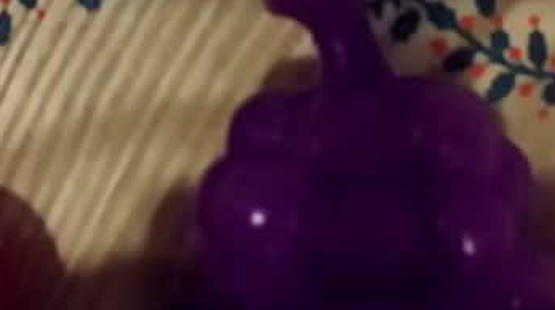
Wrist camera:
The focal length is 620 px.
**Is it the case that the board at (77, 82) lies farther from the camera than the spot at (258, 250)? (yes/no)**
yes

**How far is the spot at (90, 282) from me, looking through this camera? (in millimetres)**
roughly 143 millimetres

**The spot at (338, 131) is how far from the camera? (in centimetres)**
roughly 9.3 centimetres

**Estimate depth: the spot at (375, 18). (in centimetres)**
roughly 12.7 centimetres

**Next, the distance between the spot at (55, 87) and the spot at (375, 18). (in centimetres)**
roughly 7.3 centimetres

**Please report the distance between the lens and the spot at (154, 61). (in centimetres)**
roughly 13.3 centimetres

